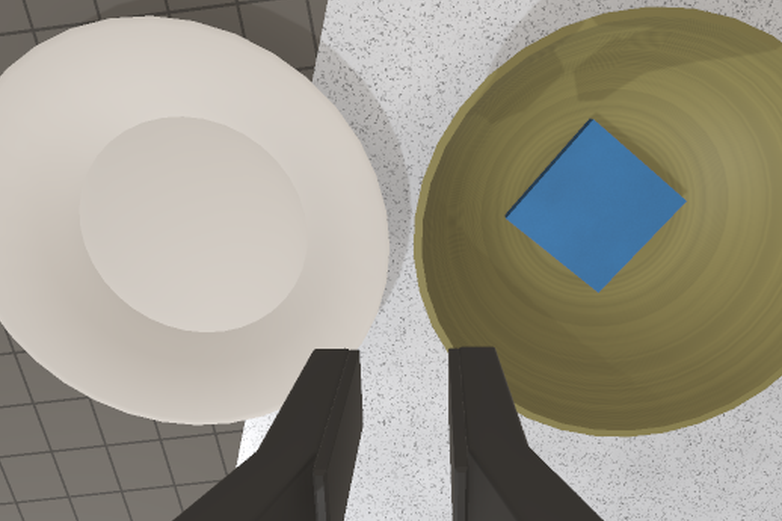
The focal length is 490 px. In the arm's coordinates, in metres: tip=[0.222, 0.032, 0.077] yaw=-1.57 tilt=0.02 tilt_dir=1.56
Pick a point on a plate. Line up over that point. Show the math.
Plate: at (171, 218)
Where the gripper would land: (422, 257)
Gap right in the image: about -0.116 m
Gap up in the image: about 0.000 m
Image right, in the arm's axes = (cos(yaw), sin(yaw)) = (cos(-1.57), sin(-1.57)) = (0.001, -1.000)
Image up, in the arm's axes = (-sin(yaw), cos(yaw)) = (1.000, 0.001)
Move = gap right * image right + gap up * image up = -0.116 * (0.001, -1.000) + 0.000 * (1.000, 0.001) = (0.000, 0.116) m
Target = tip + move = (0.222, 0.032) + (0.000, 0.116) = (0.222, 0.148) m
Distance to move = sqrt(0.000^2 + 0.116^2) = 0.116 m
Lined up before the move (within 0.02 m)? 0.116 >= 0.02, so no
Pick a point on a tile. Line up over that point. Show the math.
Tile: at (595, 206)
Where the gripper would land: (422, 257)
Gap right in the image: about 0.074 m
Gap up in the image: about 0.008 m
Image right, in the arm's axes = (cos(yaw), sin(yaw)) = (cos(-1.57), sin(-1.57)) = (0.001, -1.000)
Image up, in the arm's axes = (-sin(yaw), cos(yaw)) = (1.000, 0.001)
Move = gap right * image right + gap up * image up = 0.074 * (0.001, -1.000) + 0.008 * (1.000, 0.001) = (0.008, -0.074) m
Target = tip + move = (0.222, 0.032) + (0.008, -0.074) = (0.230, -0.042) m
Distance to move = sqrt(0.008^2 + (-0.074)^2) = 0.074 m
Lined up before the move (within 0.02 m)? 0.074 >= 0.02, so no
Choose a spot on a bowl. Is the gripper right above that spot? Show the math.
Bowl: at (698, 271)
Where the gripper would land: (422, 257)
Gap right in the image: about 0.123 m
Gap up in the image: about -0.022 m
Image right, in the arm's axes = (cos(yaw), sin(yaw)) = (cos(-1.57), sin(-1.57)) = (0.001, -1.000)
Image up, in the arm's axes = (-sin(yaw), cos(yaw)) = (1.000, 0.001)
Move = gap right * image right + gap up * image up = 0.123 * (0.001, -1.000) + (-0.022) * (1.000, 0.001) = (-0.022, -0.123) m
Target = tip + move = (0.222, 0.032) + (-0.022, -0.123) = (0.200, -0.091) m
Distance to move = sqrt((-0.022)^2 + (-0.123)^2) = 0.125 m
Lined up (within 0.02 m)? 0.125 >= 0.02, so no
